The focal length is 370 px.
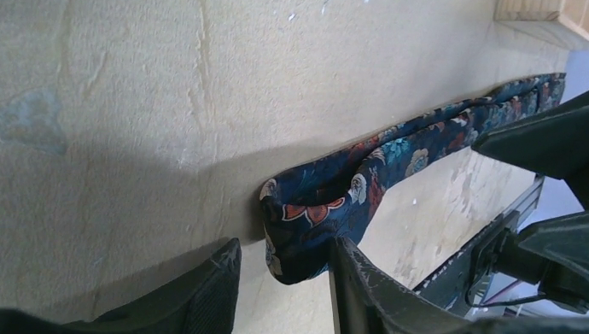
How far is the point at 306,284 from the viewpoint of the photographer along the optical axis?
204 millimetres

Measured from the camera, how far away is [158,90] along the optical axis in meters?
0.118

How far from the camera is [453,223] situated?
1.239ft

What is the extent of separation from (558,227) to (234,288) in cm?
13.1

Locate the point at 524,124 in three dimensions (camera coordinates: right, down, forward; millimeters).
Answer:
(117, -22, 181)

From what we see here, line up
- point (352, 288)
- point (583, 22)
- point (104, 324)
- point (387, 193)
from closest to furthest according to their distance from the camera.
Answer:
point (104, 324)
point (352, 288)
point (387, 193)
point (583, 22)

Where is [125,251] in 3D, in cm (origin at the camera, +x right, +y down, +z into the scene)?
(-5.6, 2.8, 12.2)

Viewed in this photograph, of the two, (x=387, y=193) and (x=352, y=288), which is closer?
(x=352, y=288)

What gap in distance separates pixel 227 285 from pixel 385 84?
0.148 m

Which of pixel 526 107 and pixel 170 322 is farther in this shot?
pixel 526 107

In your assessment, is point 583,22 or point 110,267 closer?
point 110,267

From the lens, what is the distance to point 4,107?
0.092 m

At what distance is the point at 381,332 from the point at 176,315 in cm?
4.2

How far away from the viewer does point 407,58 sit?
22.5 centimetres

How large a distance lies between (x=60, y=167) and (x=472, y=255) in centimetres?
46.6

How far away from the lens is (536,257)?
46.7 cm

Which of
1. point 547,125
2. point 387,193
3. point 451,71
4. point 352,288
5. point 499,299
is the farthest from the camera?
point 499,299

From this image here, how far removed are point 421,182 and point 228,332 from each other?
21.0 centimetres

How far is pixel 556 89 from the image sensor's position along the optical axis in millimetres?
546

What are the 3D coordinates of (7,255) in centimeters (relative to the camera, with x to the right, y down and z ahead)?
(-7.6, 2.4, 9.9)

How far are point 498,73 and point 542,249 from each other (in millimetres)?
261

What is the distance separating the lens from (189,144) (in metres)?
0.130

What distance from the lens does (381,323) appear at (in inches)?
2.66
